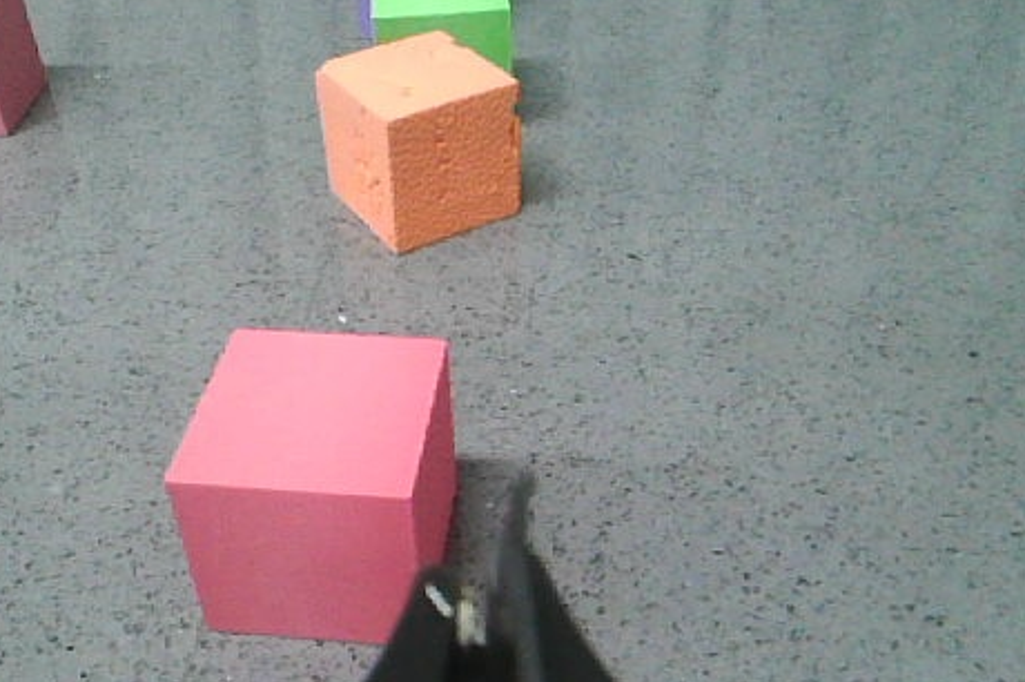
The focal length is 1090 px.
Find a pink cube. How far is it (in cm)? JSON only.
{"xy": [313, 478], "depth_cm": 26.6}
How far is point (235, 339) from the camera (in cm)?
30.9
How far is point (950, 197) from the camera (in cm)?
46.2
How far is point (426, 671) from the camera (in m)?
0.090
